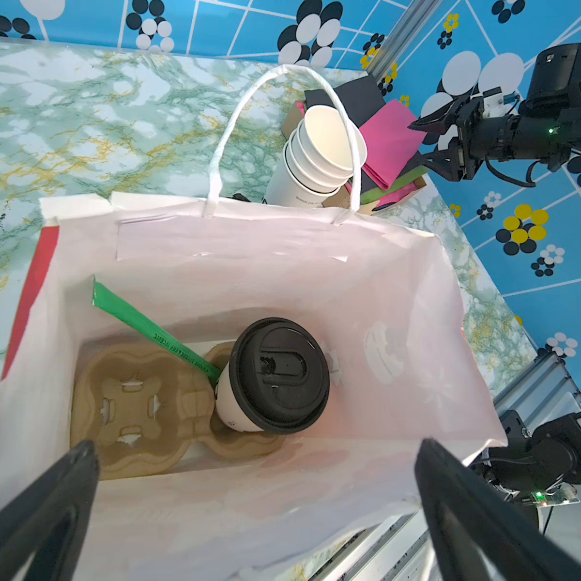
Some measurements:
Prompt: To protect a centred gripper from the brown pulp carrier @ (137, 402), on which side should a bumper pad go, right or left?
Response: left

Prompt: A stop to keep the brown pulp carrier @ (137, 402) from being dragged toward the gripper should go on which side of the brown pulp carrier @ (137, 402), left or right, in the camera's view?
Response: right

